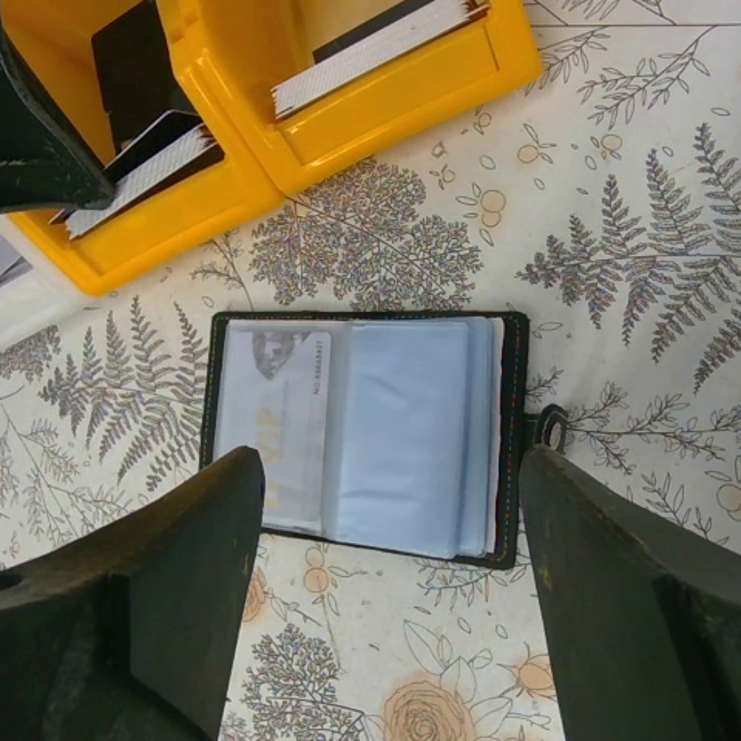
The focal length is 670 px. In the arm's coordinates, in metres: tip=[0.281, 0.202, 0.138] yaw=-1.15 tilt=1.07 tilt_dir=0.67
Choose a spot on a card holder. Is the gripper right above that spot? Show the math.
Card holder: pixel (516, 425)
Going straight down, the gripper lands at: (531, 463)
Offset right in the image ≈ -0.004 m
Offset up in the image ≈ 0.016 m
Image right, in the arm's axes = (cos(yaw), sin(yaw)) = (cos(-1.15), sin(-1.15)) = (0.408, -0.913)
Image up, in the arm's axes = (-sin(yaw), cos(yaw)) = (0.913, 0.408)
Move = offset right · image right + offset up · image up = -0.004 · (0.408, -0.913) + 0.016 · (0.913, 0.408) = (0.013, 0.010) m
Goal = tip + move = (0.281, 0.202) + (0.013, 0.010) = (0.294, 0.212) m
Distance to move = √(0.013² + 0.010²) = 0.016 m
Lined up (within 0.02 m)? 0.016 < 0.02, so yes
